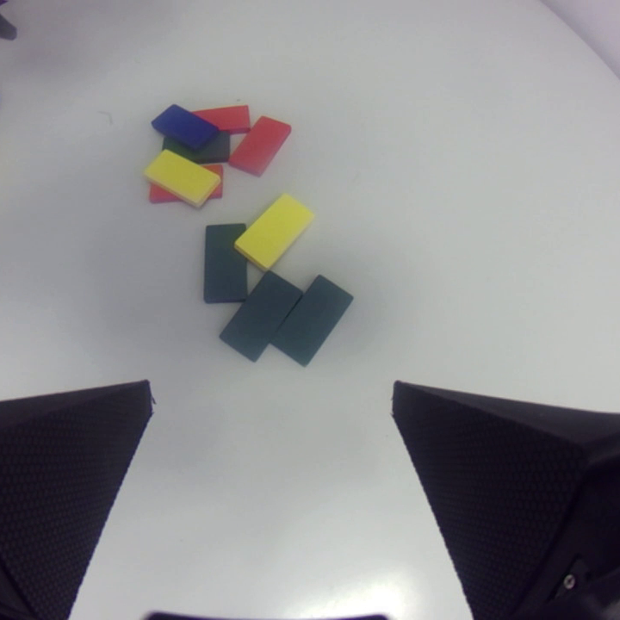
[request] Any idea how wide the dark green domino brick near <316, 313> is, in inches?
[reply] The dark green domino brick near <316, 313>: about 0.8 inches.
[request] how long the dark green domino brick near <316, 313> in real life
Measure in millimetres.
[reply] It's about 41 millimetres long.
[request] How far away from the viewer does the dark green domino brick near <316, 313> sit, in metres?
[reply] Looks like 0.189 metres.
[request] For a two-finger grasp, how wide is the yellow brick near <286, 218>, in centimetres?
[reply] That'd be about 2.2 centimetres.
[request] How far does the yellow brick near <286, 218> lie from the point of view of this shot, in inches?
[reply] Maybe 8.1 inches.
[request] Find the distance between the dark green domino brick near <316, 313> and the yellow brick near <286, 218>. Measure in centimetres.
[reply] Around 5.3 centimetres, point to point.
